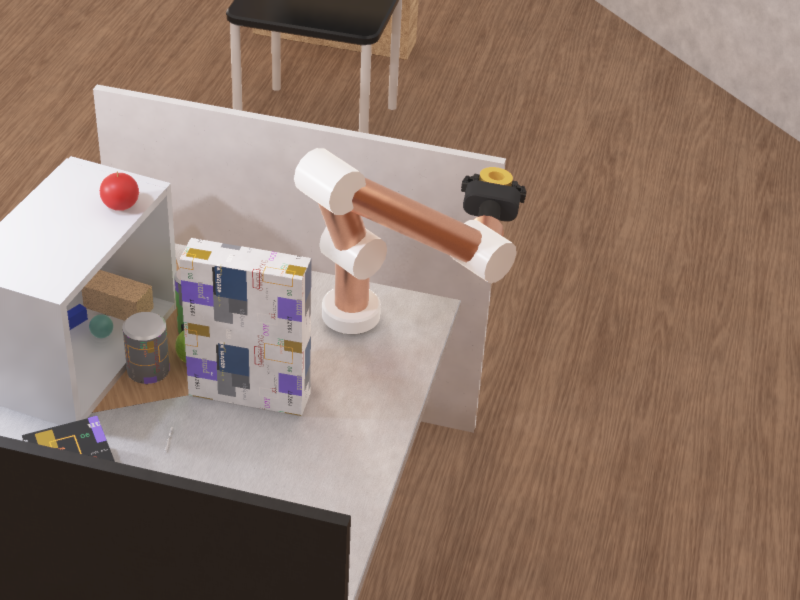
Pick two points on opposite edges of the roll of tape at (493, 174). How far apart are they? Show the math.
Actual size ≈ 6.4 cm
Edge pixels: (480, 172), (512, 178)
Size in pixels = √((512 − 480)² + (178 − 172)²) = 33 px
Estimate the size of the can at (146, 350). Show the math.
Actual size ≈ 12.6 cm
Edge pixels: (143, 312), (149, 383)
Size in pixels = √((149 − 143)² + (383 − 312)²) = 71 px
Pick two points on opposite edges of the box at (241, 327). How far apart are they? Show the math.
Actual size ≈ 21.2 cm
Edge pixels: (184, 327), (310, 327)
Size in pixels = 310 − 184 = 126 px
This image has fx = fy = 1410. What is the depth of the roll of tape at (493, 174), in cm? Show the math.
Depth = focal length × actual size ÷ size in pixels = 1410 × 6.4 ÷ 33 = 273.5 cm
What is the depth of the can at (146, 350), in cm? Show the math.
Depth = focal length × actual size ÷ size in pixels = 1410 × 12.6 ÷ 71 = 250.2 cm
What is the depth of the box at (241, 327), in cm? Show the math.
Depth = focal length × actual size ÷ size in pixels = 1410 × 21.2 ÷ 126 = 237.2 cm
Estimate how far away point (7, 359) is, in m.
2.316
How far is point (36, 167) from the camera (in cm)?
409.2
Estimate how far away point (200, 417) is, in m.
2.400
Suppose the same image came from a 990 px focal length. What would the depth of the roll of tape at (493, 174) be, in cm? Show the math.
Depth = focal length × actual size ÷ size in pixels = 990 × 6.4 ÷ 33 = 192.0 cm
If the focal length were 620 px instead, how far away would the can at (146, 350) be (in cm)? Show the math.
Depth = focal length × actual size ÷ size in pixels = 620 × 12.6 ÷ 71 = 110.0 cm
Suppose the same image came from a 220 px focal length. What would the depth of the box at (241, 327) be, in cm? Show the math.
Depth = focal length × actual size ÷ size in pixels = 220 × 21.2 ÷ 126 = 37.0 cm
